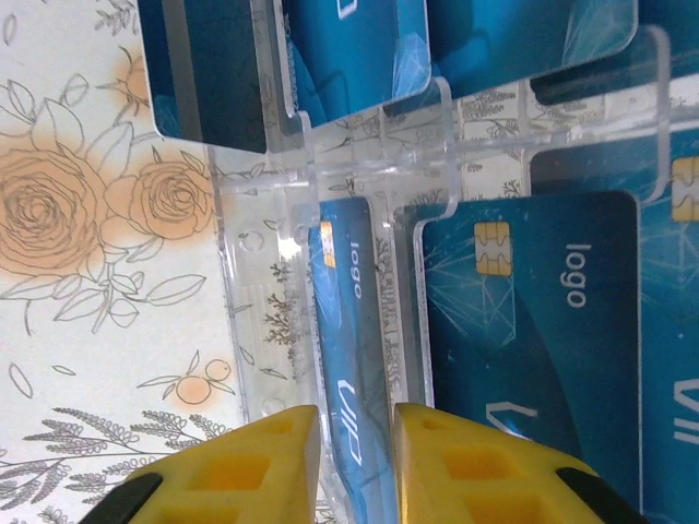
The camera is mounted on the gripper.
Suppose the blue credit card at <343, 268> is to be moved into the thin card at <532, 281>'s column of the photo. Is the needed shift toward the left?
No.

After rotating the photo 90 degrees clockwise, is the thin card at <532, 281> lower or higher than the blue credit card at <343, 268>?
Lower.

